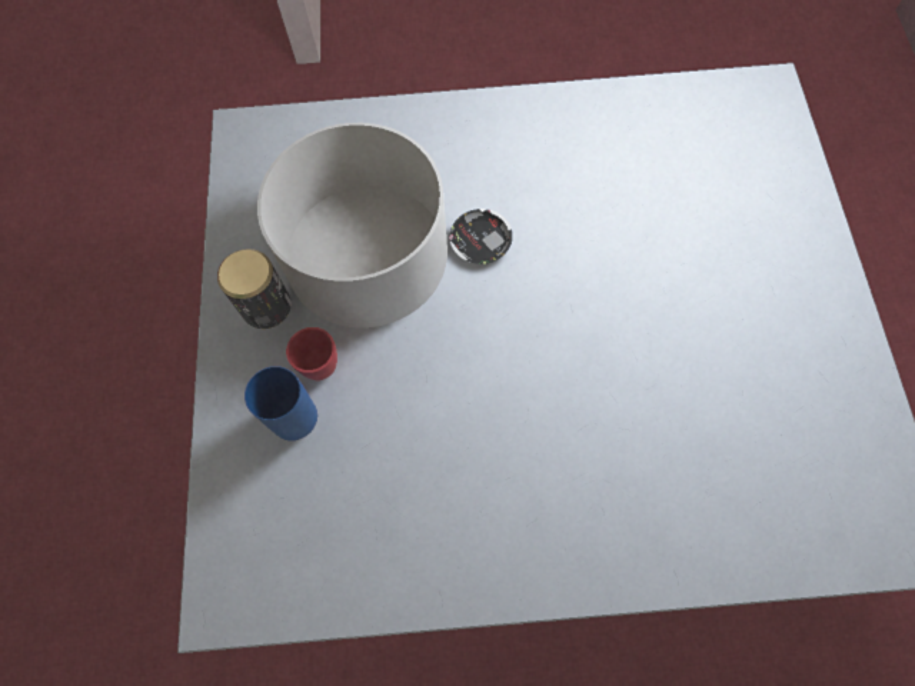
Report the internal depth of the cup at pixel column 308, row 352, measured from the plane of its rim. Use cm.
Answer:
5.3
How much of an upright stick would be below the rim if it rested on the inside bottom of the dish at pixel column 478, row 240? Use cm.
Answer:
1.2
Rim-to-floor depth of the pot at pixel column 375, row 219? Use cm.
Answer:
14.3
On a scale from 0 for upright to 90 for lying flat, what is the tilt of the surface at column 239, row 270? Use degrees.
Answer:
90
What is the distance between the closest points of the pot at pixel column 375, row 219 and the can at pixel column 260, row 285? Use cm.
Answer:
0.8
